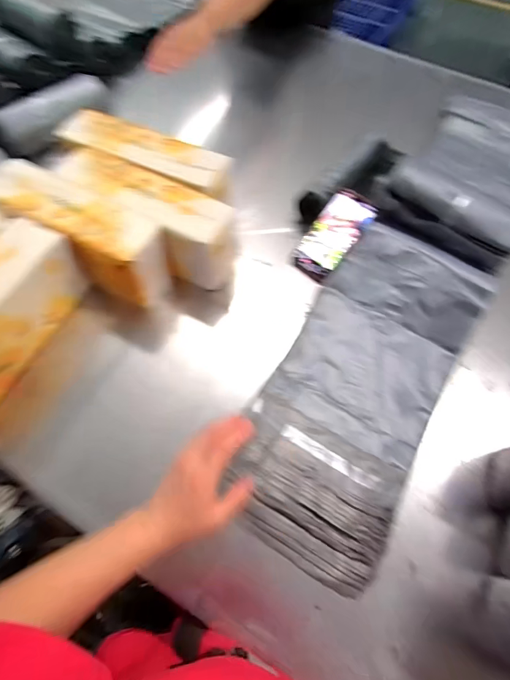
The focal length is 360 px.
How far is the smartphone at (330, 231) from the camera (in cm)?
66.8
